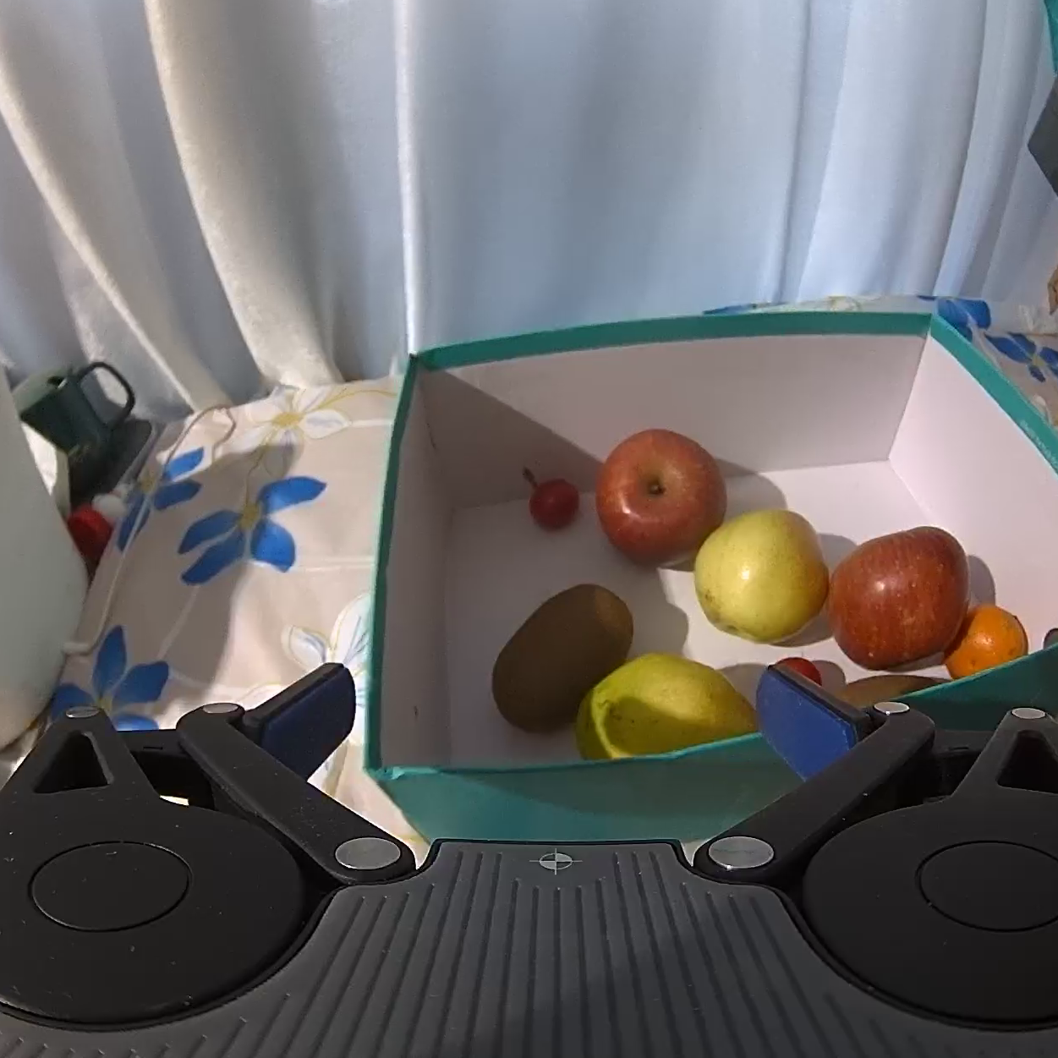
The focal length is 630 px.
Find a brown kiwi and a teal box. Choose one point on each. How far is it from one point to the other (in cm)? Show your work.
Brown kiwi: pixel (577, 636), depth ≈ 25.5 cm
Teal box: pixel (868, 425), depth ≈ 34.5 cm
Gap in the image plane ≈ 20.8 cm
Depth gap = 34.5 − 25.5 = 9.0 cm
Straight-line distance = √(gap in the image plane² + depth gap²) = √(20.8² + 9.0²) = 22.7 cm
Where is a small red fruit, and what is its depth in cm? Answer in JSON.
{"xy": [553, 502], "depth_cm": 33.4}
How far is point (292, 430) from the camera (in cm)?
43.6
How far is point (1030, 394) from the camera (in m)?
0.413
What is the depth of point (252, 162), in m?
0.324
